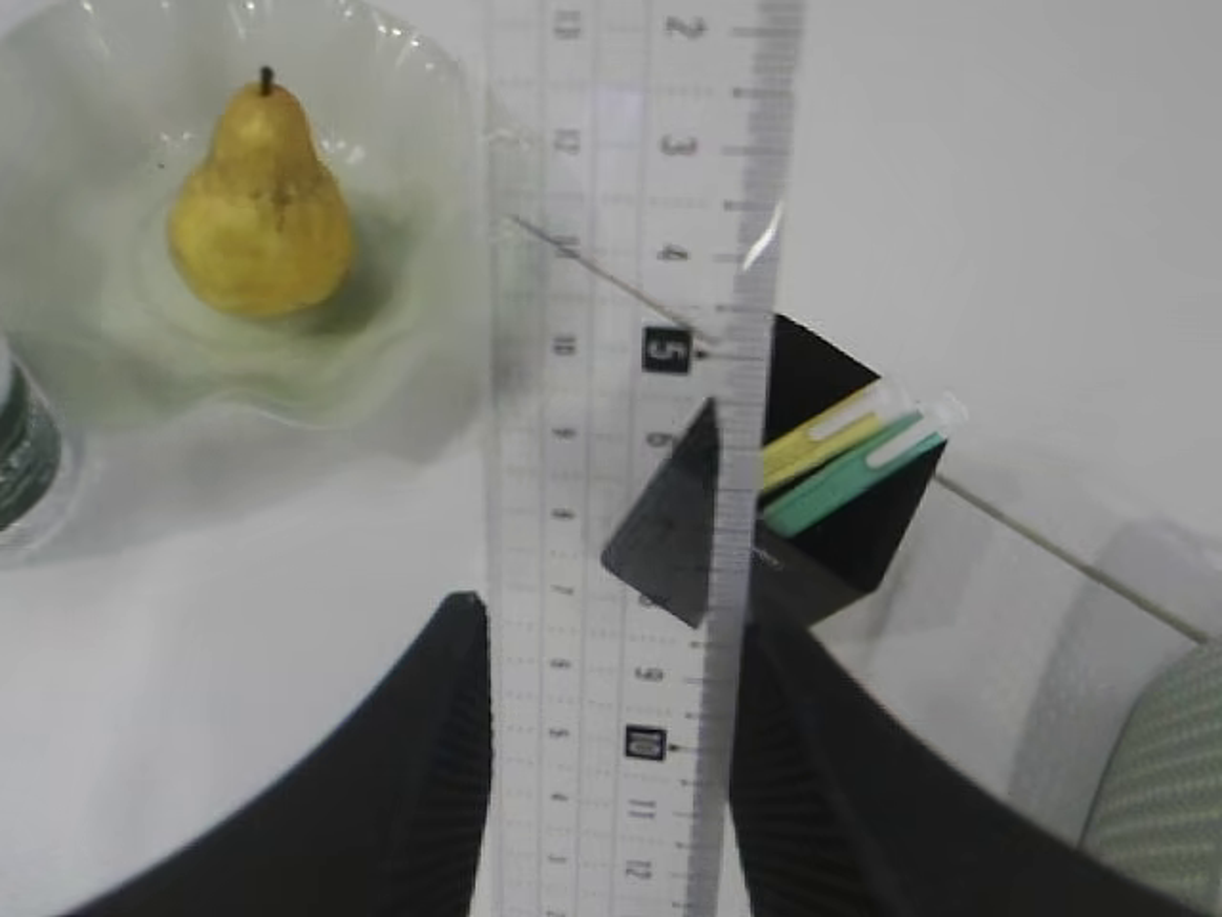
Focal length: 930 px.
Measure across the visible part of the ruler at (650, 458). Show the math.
Physical size ≈ 3.0 cm
Edges: (493, 458), (757, 458)
Size in pixels = 757 - 493 = 264 px
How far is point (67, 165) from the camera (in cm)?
37.4
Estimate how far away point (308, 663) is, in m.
0.33
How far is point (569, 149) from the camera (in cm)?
9.4
